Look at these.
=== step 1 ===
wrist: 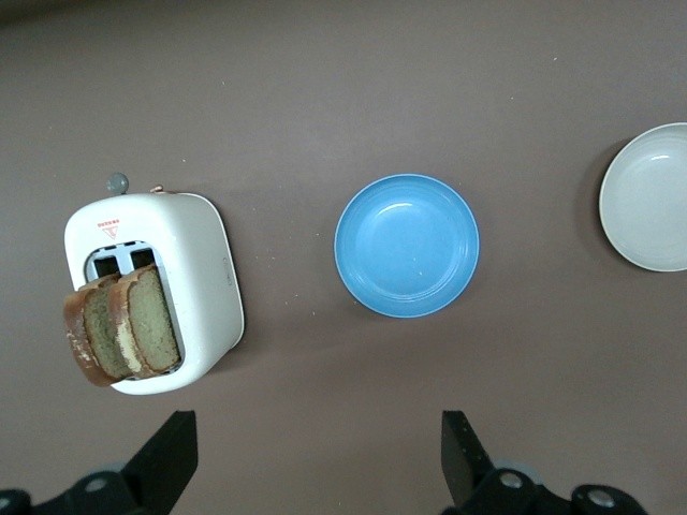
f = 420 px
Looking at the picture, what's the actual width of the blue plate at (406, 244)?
Roughly 7.9 in
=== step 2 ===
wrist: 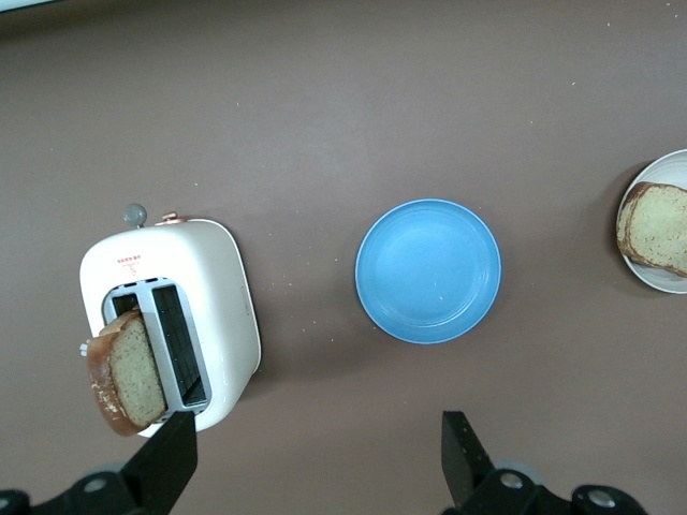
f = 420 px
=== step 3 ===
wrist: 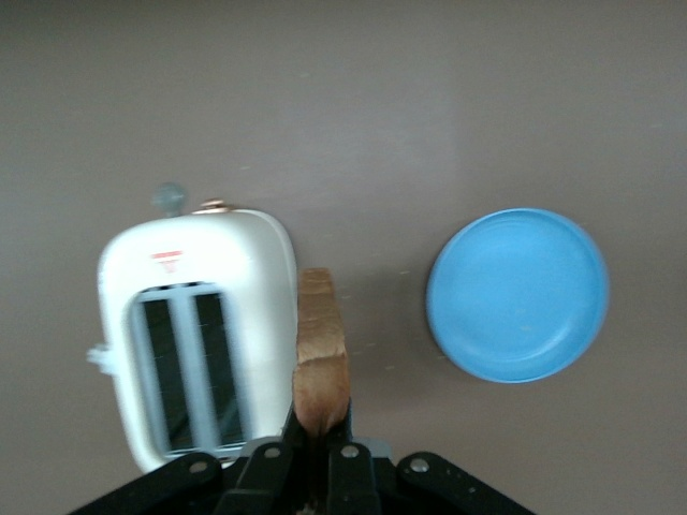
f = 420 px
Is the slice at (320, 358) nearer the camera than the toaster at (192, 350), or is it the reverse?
The slice
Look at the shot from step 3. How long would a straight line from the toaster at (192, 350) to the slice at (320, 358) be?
Roughly 8.6 in
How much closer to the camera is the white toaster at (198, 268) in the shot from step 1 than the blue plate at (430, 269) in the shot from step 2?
4.2 in
